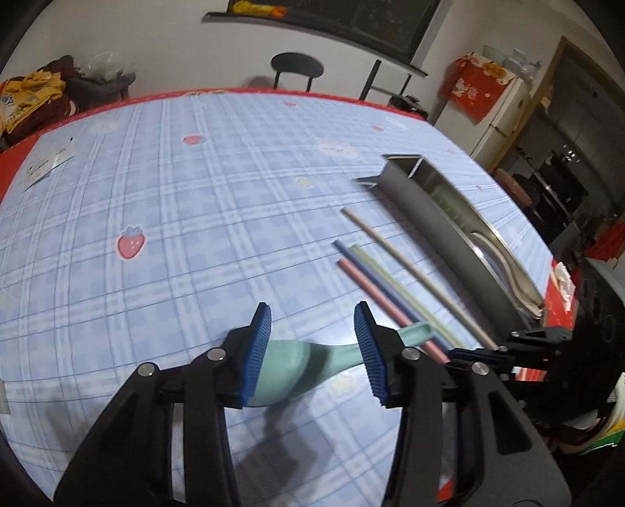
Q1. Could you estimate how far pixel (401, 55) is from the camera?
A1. Relative to the camera, pixel (401, 55) sits at a depth of 1256 mm.

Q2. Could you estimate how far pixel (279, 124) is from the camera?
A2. Relative to the camera, pixel (279, 124) sits at a depth of 319 mm.

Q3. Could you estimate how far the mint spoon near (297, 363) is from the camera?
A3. Relative to the camera, the mint spoon near (297, 363) sits at a depth of 118 mm.

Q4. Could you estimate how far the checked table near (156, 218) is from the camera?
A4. Relative to the camera, the checked table near (156, 218) sits at a depth of 163 mm.

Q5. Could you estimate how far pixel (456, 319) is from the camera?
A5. Relative to the camera, pixel (456, 319) sits at a depth of 190 mm.

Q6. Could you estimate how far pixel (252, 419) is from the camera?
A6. Relative to the camera, pixel (252, 419) sits at a depth of 105 mm.

